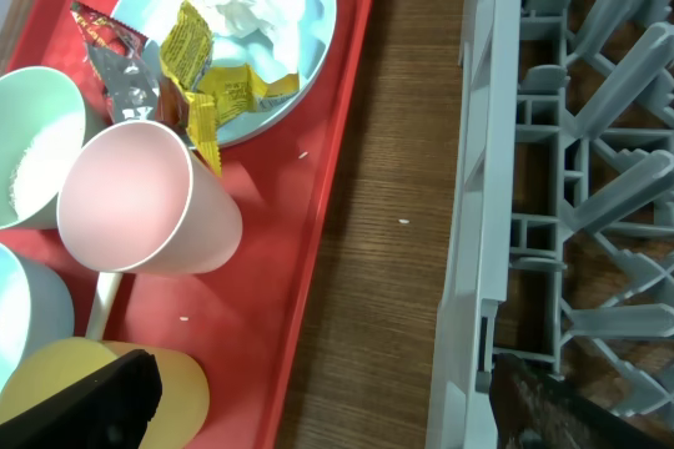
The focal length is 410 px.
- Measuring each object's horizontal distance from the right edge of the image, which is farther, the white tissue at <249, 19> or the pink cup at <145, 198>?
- The pink cup
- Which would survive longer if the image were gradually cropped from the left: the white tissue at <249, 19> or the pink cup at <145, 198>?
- The white tissue
